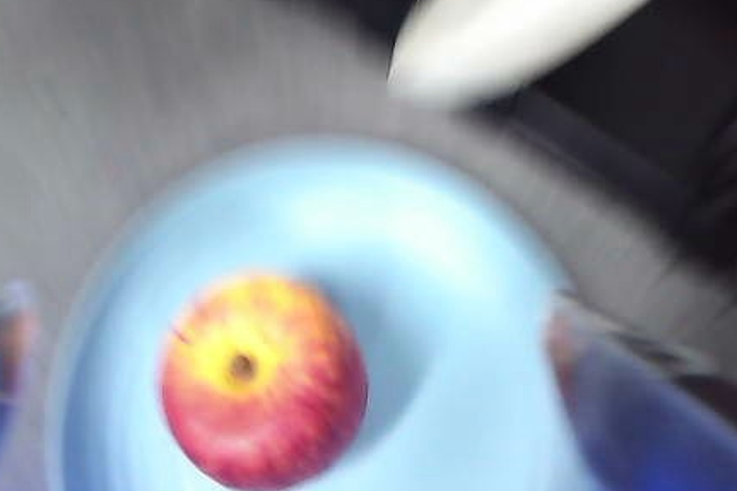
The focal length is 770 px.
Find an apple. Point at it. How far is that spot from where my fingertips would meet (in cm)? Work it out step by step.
Where the fingertips would meet: pixel (289, 312), depth ≈ 13.4 cm
Apple: pixel (264, 380), depth ≈ 24.0 cm
Forward = object depth - fingertip depth = 24.0 - 13.4 = 10.6 cm
Right of the fingertips ≈ -0.8 cm
Down from the fingertips ≈ 4.2 cm
Distance = sqrt(forward^2 + right^2 + down^2) = sqrt(10.6^2 + (-0.8)^2 + 4.2^2) = 11.4 cm
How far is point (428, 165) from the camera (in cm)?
33.1
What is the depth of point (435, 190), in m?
0.305
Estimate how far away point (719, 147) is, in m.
0.306
